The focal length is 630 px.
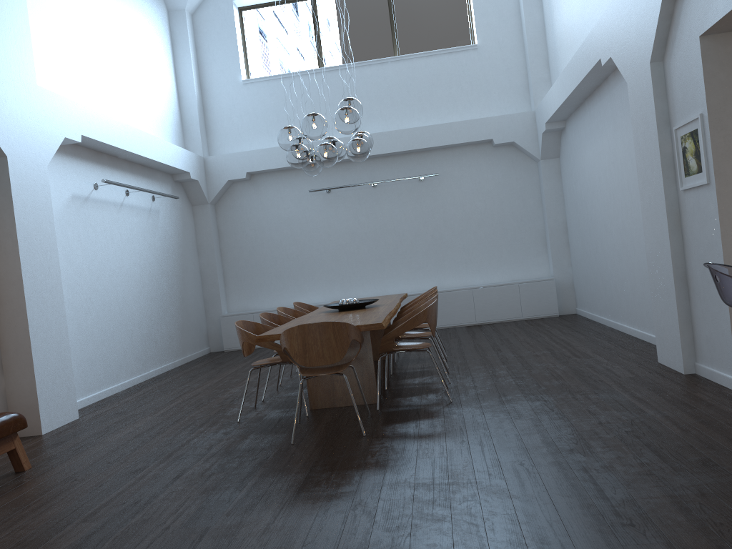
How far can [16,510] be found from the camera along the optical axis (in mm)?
3729

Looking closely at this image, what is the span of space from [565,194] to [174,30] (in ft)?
23.4

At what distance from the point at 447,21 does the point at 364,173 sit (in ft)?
9.90

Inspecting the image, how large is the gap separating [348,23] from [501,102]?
10.1 ft

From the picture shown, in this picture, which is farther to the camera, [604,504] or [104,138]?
[104,138]

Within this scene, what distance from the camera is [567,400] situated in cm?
476

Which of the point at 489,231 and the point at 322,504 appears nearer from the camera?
the point at 322,504

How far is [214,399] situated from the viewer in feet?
21.4

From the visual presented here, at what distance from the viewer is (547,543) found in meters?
2.53

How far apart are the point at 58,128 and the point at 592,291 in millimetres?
7134

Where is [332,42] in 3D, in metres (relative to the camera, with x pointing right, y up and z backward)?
(-0.60, 4.11, -11.24)

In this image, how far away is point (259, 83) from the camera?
11.0 metres

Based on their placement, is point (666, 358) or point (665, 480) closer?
point (665, 480)

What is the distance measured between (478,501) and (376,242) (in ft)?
26.4

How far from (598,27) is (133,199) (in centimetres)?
621

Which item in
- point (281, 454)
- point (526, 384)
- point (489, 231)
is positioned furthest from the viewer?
point (489, 231)

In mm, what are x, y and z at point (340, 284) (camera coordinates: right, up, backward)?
(-440, -167, -10990)

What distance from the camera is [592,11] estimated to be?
7.52 m

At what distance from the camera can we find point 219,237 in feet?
36.7

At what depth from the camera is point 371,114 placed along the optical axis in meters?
10.9

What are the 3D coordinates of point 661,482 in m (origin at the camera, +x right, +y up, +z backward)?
(1.40, -0.99, -3.01)

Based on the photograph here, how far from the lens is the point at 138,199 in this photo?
890cm

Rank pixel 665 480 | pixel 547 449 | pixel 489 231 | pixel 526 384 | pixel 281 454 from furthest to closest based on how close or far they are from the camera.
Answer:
pixel 489 231
pixel 526 384
pixel 281 454
pixel 547 449
pixel 665 480
